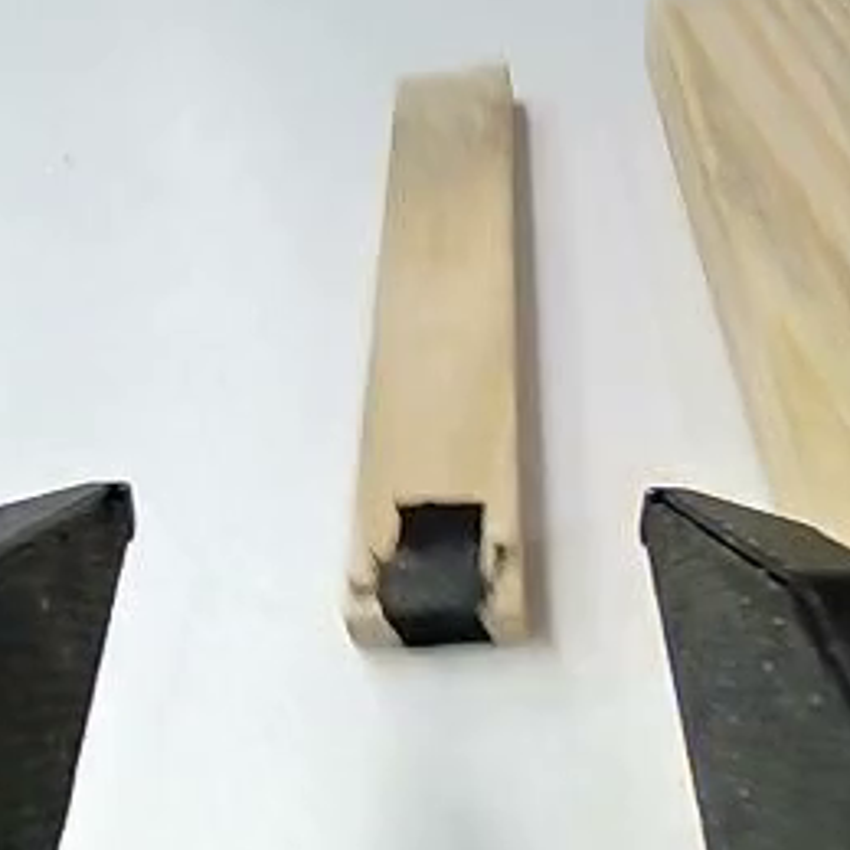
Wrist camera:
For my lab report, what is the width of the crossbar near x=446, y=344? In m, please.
0.026 m

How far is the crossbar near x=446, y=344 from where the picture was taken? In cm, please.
16.3 cm

